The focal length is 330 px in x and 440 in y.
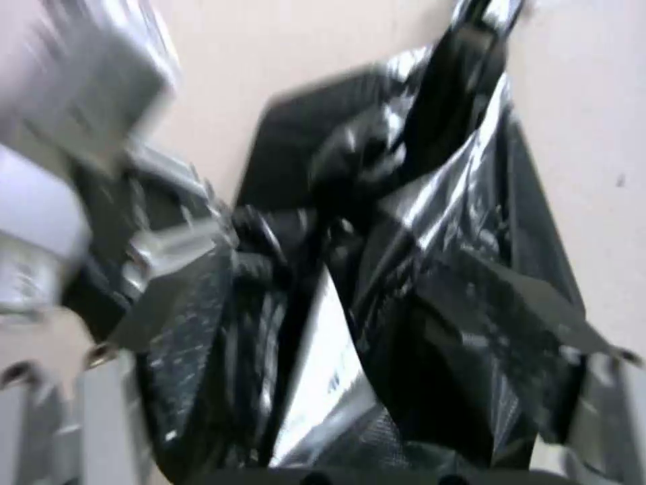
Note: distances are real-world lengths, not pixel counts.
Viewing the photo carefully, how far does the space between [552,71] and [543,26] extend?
25 millimetres

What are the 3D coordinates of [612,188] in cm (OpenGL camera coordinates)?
(20.7, 2.9, -23.3)

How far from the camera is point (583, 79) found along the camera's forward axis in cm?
22.9

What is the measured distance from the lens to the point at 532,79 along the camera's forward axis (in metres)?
0.237

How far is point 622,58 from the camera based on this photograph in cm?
22.2

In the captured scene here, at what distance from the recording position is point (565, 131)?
0.236 meters

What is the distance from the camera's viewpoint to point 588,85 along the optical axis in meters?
0.229

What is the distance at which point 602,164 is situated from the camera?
0.763 ft

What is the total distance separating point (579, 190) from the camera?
0.782 ft

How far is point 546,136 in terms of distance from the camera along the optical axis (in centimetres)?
23.9

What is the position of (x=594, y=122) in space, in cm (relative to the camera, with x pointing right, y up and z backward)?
(19.3, 6.4, -23.1)

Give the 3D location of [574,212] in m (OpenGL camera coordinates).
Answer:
(0.186, 0.017, -0.240)

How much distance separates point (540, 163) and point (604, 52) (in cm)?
6.6

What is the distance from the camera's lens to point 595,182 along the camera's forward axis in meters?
0.235
